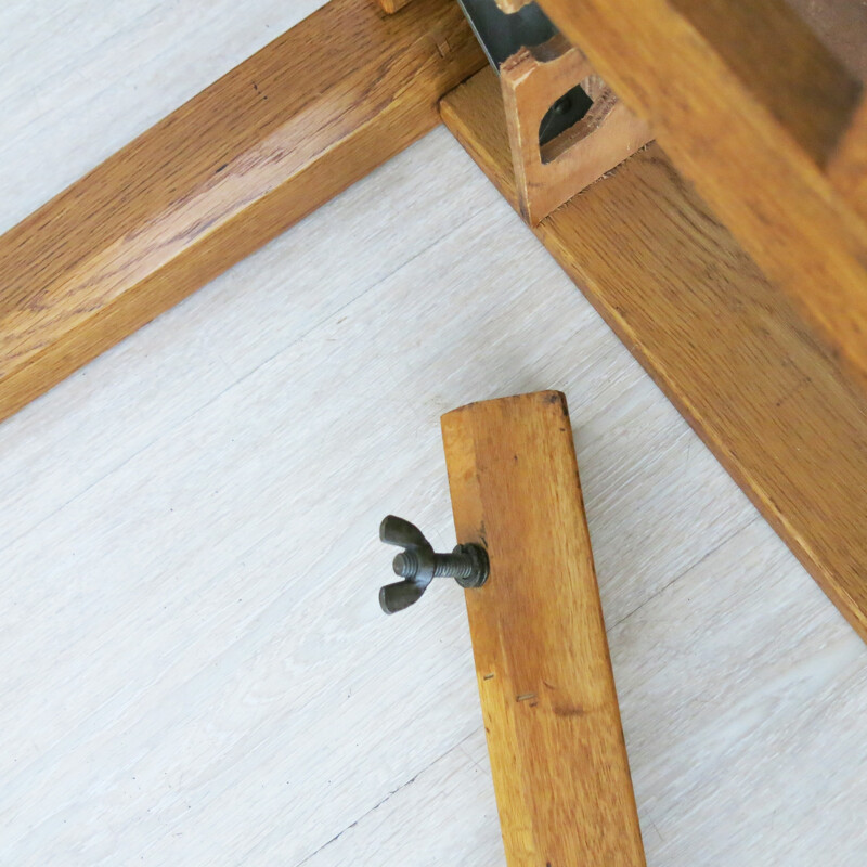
What's the camera depth reading for point (739,107)?
About 34.3 centimetres.

What's the camera depth reading for the threaded bolt?
About 50.3 centimetres.

What's the camera depth reading for point (260,516)?
About 59.3 centimetres.

What's the camera depth reading for point (404,235)?
About 61.4 centimetres.

What's the camera depth reading for point (703,693)?
About 55.4 centimetres.

Checking: how far is point (739,107) from the threaded bolt located at (449,565)?
About 21.7 centimetres.

